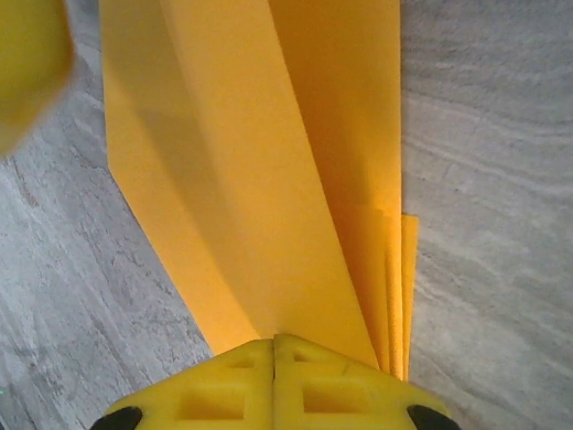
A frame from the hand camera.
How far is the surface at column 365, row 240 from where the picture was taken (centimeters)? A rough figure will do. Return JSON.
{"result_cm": 8}
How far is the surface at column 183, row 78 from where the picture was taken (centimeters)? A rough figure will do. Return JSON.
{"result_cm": 10}
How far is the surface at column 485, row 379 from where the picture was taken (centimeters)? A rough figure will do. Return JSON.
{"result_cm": 7}
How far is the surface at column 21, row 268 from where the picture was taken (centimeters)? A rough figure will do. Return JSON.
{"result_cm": 21}
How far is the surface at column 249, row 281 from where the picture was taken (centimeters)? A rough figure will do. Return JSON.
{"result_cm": 10}
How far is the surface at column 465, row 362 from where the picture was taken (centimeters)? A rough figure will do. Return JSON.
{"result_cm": 7}
